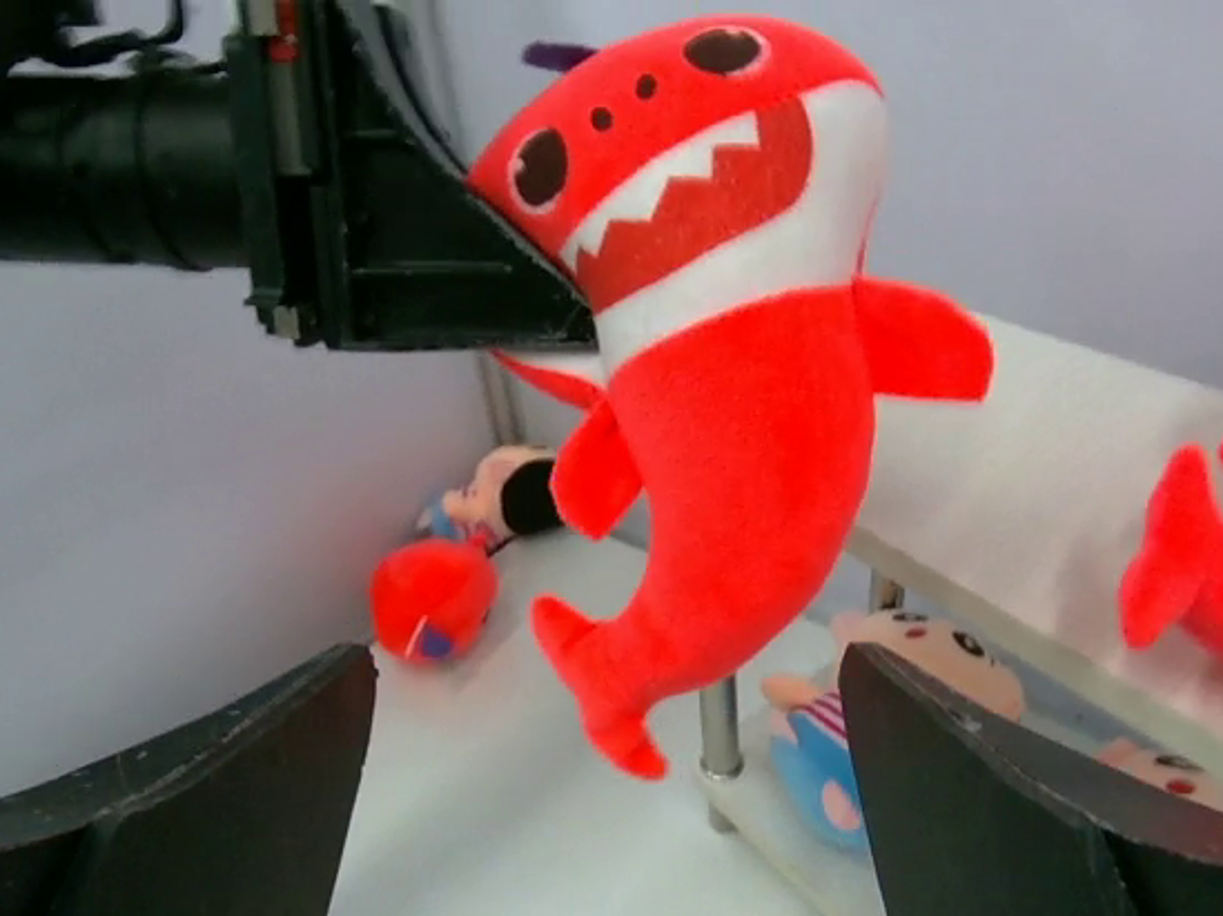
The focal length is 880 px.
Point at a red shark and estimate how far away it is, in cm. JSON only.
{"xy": [700, 168], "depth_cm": 23.6}
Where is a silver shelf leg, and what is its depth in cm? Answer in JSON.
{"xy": [720, 703], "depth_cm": 56.2}
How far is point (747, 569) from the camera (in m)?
0.239
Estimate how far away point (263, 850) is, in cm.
10.4
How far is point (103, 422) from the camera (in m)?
0.654
